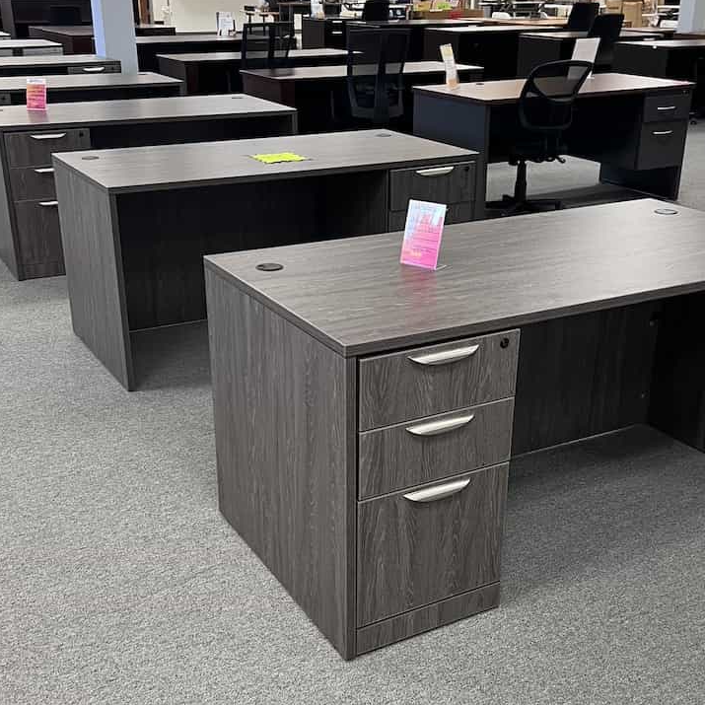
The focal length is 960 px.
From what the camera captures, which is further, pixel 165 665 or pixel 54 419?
pixel 54 419

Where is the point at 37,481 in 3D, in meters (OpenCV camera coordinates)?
(-0.91, 0.38, 2.78)

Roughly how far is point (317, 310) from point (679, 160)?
15.9ft

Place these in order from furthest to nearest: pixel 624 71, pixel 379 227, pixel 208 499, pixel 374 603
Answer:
pixel 624 71
pixel 379 227
pixel 208 499
pixel 374 603

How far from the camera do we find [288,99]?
291 inches

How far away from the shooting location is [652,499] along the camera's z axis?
2.70 meters

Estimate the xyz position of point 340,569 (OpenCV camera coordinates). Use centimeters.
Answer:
(-2, 44, 194)

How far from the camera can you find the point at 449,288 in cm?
211

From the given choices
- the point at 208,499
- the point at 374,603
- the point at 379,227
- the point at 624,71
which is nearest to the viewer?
the point at 374,603

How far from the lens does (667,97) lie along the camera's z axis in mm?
5818

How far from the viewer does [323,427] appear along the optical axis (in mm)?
1882

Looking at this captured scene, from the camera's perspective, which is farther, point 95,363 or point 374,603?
point 95,363

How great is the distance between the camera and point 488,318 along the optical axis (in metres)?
1.90

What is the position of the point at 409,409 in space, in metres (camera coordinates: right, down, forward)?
(0.11, 0.11, 1.86)

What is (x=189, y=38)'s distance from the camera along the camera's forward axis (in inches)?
382

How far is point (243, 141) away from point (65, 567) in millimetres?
2244

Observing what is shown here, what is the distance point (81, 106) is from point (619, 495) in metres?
3.36

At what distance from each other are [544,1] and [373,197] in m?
13.8

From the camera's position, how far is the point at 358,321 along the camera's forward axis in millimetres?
1865

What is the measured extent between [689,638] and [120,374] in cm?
214

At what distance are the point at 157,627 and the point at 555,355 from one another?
1406 mm

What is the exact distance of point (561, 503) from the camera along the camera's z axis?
8.79ft

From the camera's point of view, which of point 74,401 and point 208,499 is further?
point 74,401
